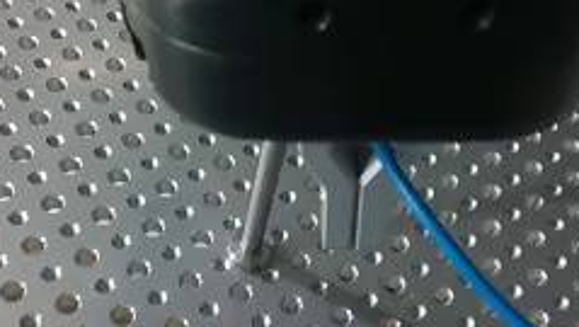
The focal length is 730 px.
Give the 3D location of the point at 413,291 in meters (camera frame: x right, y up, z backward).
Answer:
(0.050, -0.052, -0.296)

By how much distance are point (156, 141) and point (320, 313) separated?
10.4cm

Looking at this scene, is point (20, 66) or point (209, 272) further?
point (20, 66)

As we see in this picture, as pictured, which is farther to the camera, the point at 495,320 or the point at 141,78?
the point at 141,78

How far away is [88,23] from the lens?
14.06 inches

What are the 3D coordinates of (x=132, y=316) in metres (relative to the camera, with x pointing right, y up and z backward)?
(-0.058, -0.057, -0.271)

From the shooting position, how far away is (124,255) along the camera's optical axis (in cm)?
28.4

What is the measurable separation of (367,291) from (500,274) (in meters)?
0.060

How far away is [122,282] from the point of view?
0.278 meters

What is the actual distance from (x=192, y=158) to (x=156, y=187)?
0.021 m

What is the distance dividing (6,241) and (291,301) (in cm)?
11.1

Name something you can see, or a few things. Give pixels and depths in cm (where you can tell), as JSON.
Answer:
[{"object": "upright post", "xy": [260, 202], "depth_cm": 26.2}, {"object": "blue cable", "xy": [505, 306]}]

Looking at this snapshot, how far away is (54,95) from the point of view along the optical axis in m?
0.326

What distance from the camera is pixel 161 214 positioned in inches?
11.74

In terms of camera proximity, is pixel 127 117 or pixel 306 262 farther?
pixel 127 117

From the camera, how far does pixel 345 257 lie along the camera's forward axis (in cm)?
30.0

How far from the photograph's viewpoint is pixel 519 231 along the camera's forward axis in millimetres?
322

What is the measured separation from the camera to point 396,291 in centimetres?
29.6
